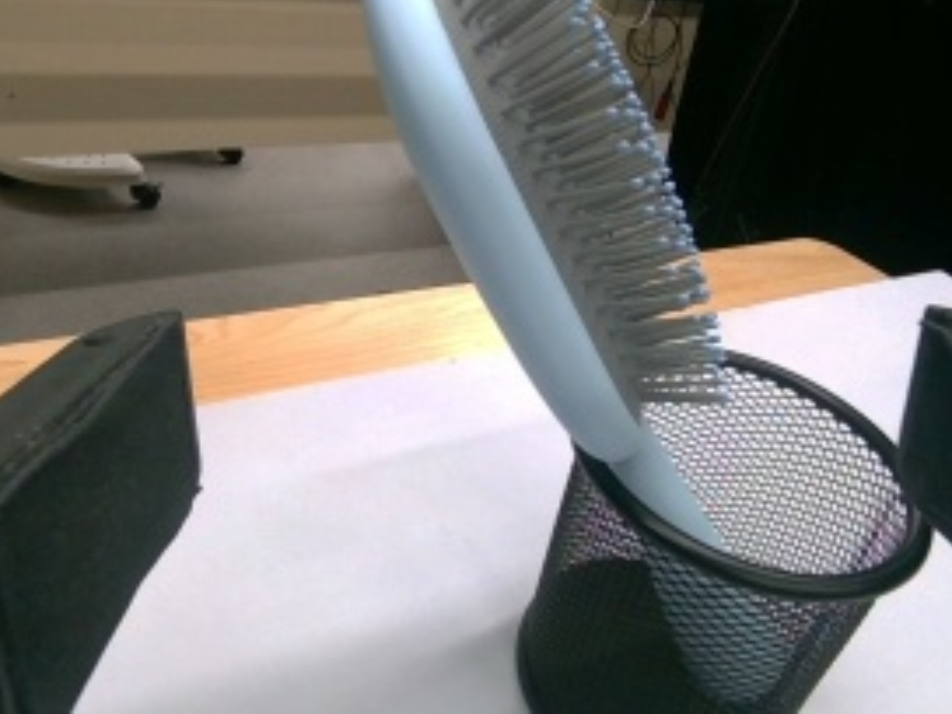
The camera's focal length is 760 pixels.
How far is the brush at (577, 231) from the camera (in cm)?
13.8
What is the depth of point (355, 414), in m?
0.331
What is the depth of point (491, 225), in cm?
12.7
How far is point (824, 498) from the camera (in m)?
0.214
